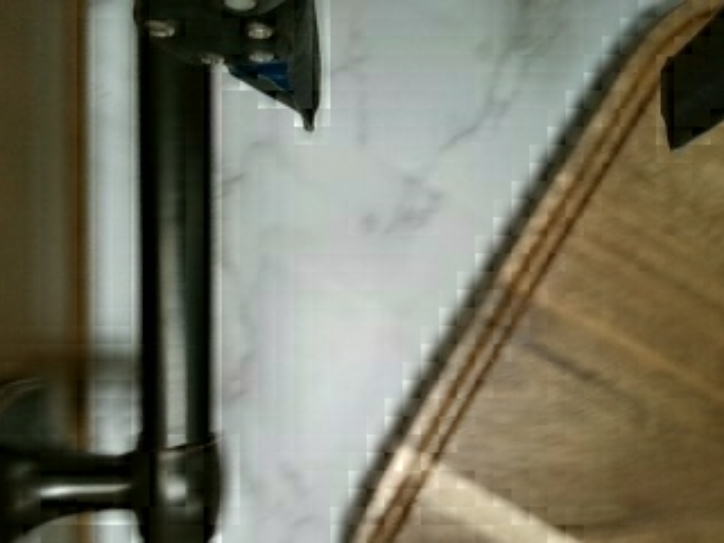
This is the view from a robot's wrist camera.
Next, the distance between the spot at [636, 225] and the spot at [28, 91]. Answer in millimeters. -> 210
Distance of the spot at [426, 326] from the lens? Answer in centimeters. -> 27.2
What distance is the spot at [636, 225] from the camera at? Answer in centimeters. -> 25.9
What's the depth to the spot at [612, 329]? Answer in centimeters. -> 26.2
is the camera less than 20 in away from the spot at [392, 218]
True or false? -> true
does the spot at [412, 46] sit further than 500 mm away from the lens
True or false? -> false
